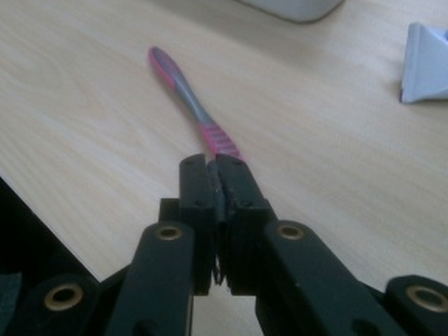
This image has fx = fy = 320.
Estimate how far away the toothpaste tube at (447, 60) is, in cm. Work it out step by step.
Real size ≈ 3.8 cm
Opposite edges: (447, 30), (447, 98)
Size in the image = 98 - 30 = 68 px
Depth = focal length * real size / size in the image = 320 * 3.8 / 68 = 17.9 cm
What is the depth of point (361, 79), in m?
0.19
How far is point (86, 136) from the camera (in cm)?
18.6
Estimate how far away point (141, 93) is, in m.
0.20
